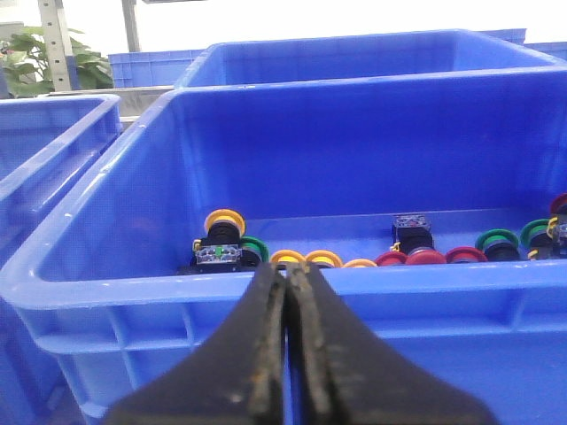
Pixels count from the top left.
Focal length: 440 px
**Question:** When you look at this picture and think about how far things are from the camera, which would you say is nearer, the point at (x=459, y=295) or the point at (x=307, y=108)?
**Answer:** The point at (x=459, y=295).

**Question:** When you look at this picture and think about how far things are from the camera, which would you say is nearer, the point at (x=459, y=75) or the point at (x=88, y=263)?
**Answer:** The point at (x=88, y=263).

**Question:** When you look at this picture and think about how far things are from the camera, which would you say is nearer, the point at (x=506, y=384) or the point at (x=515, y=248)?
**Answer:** The point at (x=506, y=384).

